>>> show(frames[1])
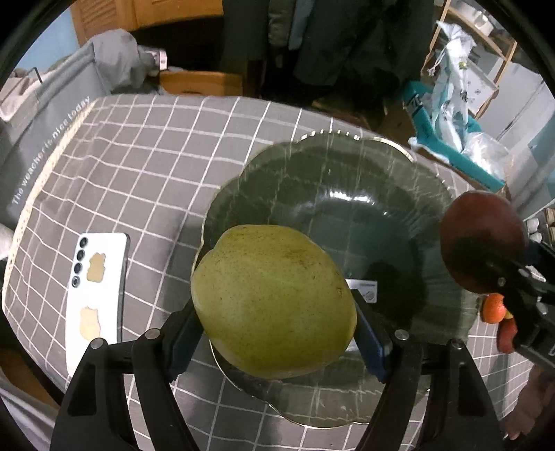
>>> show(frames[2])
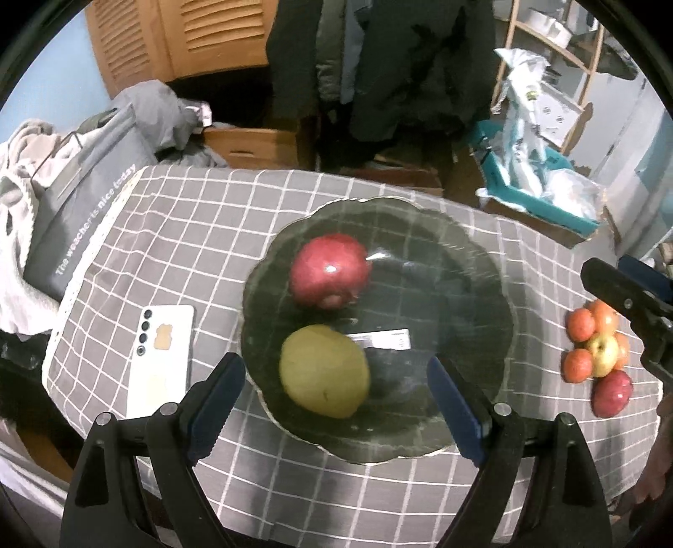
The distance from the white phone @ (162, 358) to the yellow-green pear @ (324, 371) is 17.4 cm.
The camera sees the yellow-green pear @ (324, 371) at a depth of 17.4 cm.
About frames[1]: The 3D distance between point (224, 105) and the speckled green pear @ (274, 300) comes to 24.7 cm.
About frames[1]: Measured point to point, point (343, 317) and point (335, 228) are 13.0 cm apart.
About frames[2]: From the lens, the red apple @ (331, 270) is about 20.8 cm away.
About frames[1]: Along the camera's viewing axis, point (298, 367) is 7.0 cm out.
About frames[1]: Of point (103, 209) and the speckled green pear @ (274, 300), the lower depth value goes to the speckled green pear @ (274, 300).
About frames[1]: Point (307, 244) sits 8.5 cm from the camera.
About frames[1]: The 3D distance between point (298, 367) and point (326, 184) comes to 17.7 cm.
